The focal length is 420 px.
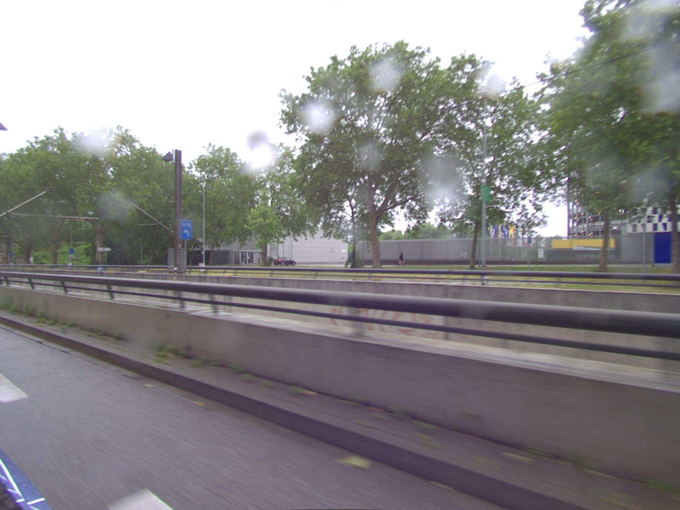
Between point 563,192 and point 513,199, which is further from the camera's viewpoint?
point 513,199

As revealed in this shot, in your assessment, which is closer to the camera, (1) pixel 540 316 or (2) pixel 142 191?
(1) pixel 540 316

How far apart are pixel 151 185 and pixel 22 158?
2531 cm

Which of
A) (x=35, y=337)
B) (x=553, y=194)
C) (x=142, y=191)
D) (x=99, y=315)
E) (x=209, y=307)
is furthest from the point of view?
(x=142, y=191)

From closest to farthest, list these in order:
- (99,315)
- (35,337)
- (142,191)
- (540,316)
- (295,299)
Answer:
(99,315), (35,337), (540,316), (295,299), (142,191)

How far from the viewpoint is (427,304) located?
1209 cm

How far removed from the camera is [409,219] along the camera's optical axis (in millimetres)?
47830

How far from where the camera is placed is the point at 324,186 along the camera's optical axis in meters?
40.7

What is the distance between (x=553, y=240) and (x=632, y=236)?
701 centimetres

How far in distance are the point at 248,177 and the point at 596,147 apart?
43113 millimetres

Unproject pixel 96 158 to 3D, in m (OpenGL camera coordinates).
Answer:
(-31.26, 12.06, -54.19)

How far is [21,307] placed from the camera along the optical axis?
10.8 meters

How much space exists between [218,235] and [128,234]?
692 inches

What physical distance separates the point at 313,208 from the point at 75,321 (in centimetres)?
3701

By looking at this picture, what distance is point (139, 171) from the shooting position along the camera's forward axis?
61299 millimetres

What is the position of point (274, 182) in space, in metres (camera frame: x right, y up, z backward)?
(-8.41, 9.10, -54.93)

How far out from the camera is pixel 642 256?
41598mm

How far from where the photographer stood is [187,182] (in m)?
68.2

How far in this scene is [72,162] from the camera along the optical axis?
5259 centimetres

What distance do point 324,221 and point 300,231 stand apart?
1107cm

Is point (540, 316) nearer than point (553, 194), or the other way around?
point (540, 316)

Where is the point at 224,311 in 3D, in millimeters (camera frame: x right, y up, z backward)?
(-5017, -2388, -18359)

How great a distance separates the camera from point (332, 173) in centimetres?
3750
